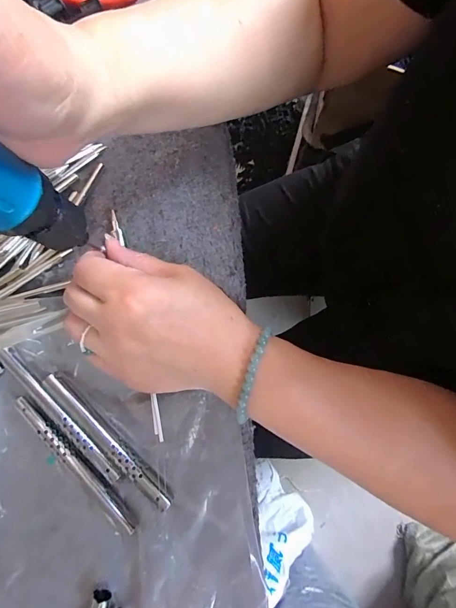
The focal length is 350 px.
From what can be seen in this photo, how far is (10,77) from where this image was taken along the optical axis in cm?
9.5

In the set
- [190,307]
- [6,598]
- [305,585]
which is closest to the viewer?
[190,307]

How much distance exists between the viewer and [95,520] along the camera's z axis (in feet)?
0.755

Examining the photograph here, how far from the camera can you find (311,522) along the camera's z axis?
745 mm

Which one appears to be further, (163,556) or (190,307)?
(163,556)

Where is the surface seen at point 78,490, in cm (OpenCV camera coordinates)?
(-9.6, 11.9, 23.3)

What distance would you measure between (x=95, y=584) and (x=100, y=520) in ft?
0.112

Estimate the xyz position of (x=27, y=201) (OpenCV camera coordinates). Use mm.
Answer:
(-81, -42, 139)

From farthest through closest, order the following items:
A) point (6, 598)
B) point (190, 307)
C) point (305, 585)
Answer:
1. point (305, 585)
2. point (6, 598)
3. point (190, 307)

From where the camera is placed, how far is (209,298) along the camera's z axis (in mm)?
200

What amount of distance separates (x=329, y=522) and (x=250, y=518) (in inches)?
28.50

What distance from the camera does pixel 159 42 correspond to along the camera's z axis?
0.480ft

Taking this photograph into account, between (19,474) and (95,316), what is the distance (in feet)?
0.414

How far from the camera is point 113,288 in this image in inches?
7.33

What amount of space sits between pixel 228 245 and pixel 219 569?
205 mm

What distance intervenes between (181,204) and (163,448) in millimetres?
167

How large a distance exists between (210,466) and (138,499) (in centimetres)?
5.1

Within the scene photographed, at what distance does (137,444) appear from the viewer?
0.226m

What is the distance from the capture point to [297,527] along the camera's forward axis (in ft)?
2.384

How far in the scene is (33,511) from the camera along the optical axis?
230mm

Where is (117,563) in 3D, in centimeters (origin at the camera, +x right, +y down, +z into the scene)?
(-6.8, 15.9, 22.7)

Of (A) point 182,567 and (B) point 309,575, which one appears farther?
(B) point 309,575
